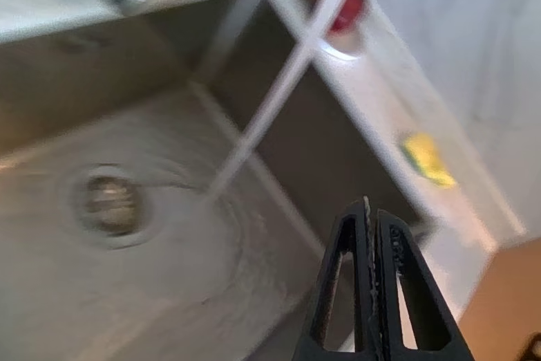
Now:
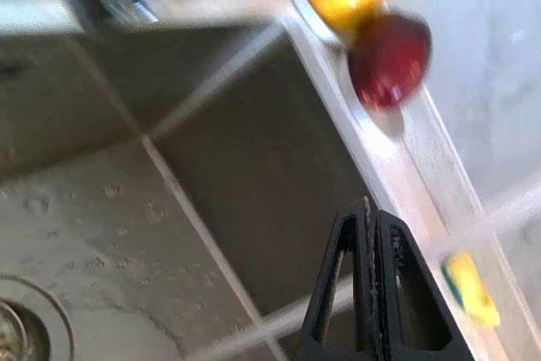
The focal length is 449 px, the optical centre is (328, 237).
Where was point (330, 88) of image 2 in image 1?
[300, 28]
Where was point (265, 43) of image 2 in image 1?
[253, 4]
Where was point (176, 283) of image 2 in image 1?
[223, 176]
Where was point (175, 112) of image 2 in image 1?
[209, 59]
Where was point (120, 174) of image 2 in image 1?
[181, 107]
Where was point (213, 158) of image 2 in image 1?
[238, 88]
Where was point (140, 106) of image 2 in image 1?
[180, 56]
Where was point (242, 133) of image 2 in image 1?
[252, 66]
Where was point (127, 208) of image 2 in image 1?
[187, 128]
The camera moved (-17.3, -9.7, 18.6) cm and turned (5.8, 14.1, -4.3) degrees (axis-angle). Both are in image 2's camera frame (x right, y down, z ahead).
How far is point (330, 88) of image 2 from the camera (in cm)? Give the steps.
Same point in image 1: (300, 28)
Lens distortion: small
With the camera's turn undone = (300, 28) rotated by (-5.8, -14.1, 4.3) degrees = (203, 68)
Disparity in x = 203 - 330 = -127 px
Pixels from centre = 203 - 328 = -125 px
Depth = (focal length × move right - pixels from centre × move ahead) / disparity = (449 × (-17.3) - (-125) × 18.6) / (-127) = (-7767.7 - (-2325)) / (-127) = -5442.7 / (-127) = 42.9 cm
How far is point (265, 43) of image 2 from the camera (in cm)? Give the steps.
Same point in image 1: (253, 4)
Lens distortion: small
With the camera's turn undone = (253, 4) rotated by (-5.8, -14.1, 4.3) degrees = (156, 36)
Disparity in x = 156 - 265 = -109 px
Pixels from centre = 156 - 328 = -172 px
Depth = (focal length × move right - pixels from centre × move ahead) / disparity = (449 × (-17.3) - (-172) × 18.6) / (-109) = (-7767.7 - (-3199.2)) / (-109) = -4568.5 / (-109) = 41.9 cm
